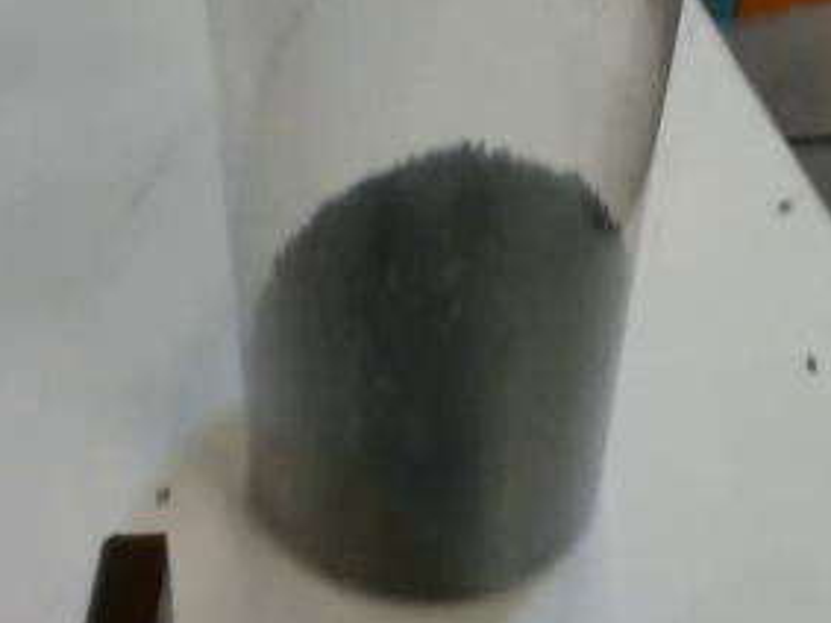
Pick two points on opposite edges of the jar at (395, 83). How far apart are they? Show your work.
True size ≈ 5.8 cm
Edge pixels: (215, 83), (665, 83)
Size in pixels = 665 − 215 = 450 px
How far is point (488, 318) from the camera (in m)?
0.25
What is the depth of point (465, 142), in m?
0.22
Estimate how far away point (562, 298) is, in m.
0.25
